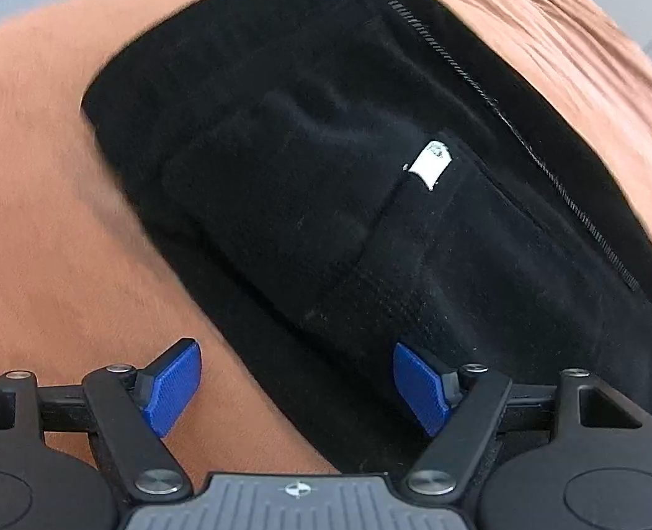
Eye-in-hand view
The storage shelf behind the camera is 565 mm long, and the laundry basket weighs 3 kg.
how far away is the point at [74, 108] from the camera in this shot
18.7 cm
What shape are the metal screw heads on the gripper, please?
Round
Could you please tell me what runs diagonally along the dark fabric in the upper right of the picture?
A zipper
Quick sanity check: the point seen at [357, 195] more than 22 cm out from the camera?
nope
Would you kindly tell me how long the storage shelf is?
The storage shelf is 565 mm long.
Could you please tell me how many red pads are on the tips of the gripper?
The gripper's two visible tip pads are blue, not red.
